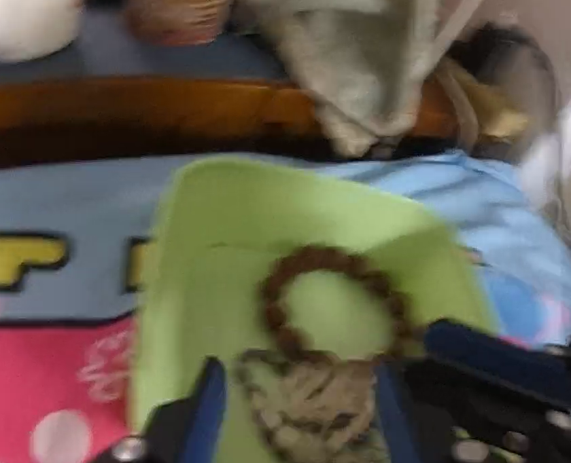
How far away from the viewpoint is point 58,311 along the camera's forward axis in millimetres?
185

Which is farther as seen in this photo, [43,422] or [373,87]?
[373,87]

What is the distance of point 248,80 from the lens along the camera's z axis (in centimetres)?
30.1

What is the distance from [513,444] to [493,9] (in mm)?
461

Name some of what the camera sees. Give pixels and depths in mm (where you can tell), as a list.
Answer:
- light green tray [185, 280]
- low wooden bench [56, 110]: 249 mm
- white enamel mug [28, 1]: 201 mm
- brown bead bracelet [287, 280]

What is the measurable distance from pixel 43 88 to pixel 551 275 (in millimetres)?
450

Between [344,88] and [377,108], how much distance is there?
3.2 centimetres

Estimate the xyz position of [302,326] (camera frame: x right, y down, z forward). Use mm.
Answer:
(9, 50, 217)

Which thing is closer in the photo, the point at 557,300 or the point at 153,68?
the point at 153,68

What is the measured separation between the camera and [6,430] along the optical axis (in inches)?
5.37

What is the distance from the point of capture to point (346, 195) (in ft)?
0.79

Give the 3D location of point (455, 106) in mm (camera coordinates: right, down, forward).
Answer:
(175, -133, 398)

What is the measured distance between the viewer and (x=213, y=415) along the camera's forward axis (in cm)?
9.6

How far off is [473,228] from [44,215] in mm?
334

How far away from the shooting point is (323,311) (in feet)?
0.75

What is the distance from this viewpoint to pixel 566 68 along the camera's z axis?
361 mm

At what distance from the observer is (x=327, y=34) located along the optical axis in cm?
30.6

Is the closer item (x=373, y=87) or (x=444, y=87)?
(x=373, y=87)
